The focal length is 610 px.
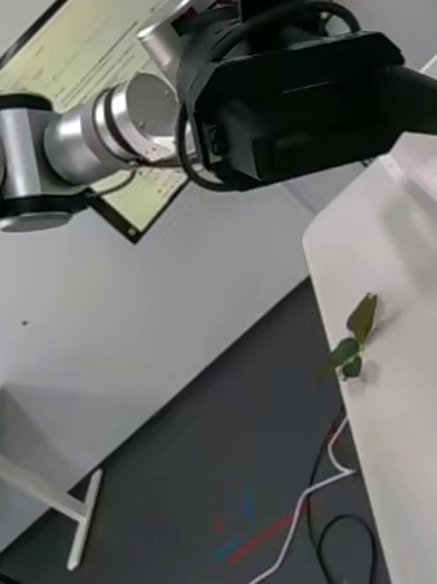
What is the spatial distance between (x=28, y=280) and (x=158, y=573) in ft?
4.465

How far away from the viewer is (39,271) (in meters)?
2.735

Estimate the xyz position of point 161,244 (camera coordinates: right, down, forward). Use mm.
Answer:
(-246, -204, 2700)

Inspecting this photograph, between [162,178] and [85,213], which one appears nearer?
[162,178]

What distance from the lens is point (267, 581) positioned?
67.41 inches

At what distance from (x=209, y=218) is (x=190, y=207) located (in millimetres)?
94

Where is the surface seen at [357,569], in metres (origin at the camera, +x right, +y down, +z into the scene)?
(0.352, 0.706, 1.489)

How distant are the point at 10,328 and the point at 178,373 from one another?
2.651 feet

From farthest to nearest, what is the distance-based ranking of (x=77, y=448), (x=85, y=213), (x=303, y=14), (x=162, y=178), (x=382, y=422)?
(x=77, y=448) → (x=85, y=213) → (x=162, y=178) → (x=382, y=422) → (x=303, y=14)

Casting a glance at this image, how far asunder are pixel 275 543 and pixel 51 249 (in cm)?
157.2

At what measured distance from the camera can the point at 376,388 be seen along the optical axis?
25.22 inches

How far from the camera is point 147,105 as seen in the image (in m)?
0.464

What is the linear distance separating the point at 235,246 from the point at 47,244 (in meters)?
0.809

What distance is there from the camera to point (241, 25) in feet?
1.087

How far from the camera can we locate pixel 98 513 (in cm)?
294.5

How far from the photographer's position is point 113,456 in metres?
3.265

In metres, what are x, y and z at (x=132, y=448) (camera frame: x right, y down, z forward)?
(-0.439, 0.804, 3.120)

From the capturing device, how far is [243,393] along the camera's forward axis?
2568mm

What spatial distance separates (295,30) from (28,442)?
124.35 inches

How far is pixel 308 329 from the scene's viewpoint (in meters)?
2.487

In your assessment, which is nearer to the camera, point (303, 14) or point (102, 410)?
point (303, 14)

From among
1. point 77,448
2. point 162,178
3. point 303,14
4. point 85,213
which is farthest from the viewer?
point 77,448

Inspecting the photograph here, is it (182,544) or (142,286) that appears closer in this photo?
(182,544)
